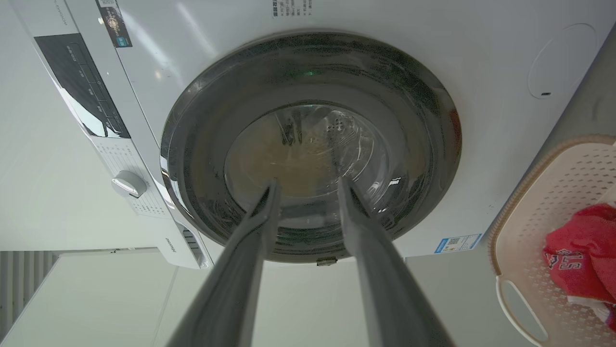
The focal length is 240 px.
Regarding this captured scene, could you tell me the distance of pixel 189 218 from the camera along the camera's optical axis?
1.467ft

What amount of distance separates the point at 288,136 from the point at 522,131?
1.411ft

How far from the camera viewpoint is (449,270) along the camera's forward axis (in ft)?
2.638

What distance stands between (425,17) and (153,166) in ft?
1.622

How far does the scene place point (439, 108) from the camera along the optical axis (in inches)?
13.21

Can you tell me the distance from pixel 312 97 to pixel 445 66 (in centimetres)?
20.4

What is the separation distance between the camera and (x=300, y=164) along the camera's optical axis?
47.1 centimetres

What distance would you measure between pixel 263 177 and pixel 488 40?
420 mm

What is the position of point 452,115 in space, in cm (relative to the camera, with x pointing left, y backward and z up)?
(-21.6, -34.7, 8.2)

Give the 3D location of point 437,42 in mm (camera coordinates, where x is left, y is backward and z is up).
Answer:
(-182, -322, 178)

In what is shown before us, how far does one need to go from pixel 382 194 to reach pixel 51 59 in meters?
0.598

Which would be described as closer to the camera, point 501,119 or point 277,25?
point 277,25

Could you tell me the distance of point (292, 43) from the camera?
272 millimetres

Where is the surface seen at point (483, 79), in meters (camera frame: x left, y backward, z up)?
(-0.275, -0.358, 0.142)

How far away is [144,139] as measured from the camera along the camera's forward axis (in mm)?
400

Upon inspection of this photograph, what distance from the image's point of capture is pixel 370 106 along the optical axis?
1.092 ft

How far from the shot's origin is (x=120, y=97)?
0.364 m

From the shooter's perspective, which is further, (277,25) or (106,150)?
(106,150)

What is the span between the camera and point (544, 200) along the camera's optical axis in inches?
14.64

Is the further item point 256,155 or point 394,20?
point 256,155

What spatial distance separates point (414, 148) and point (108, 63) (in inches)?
18.97
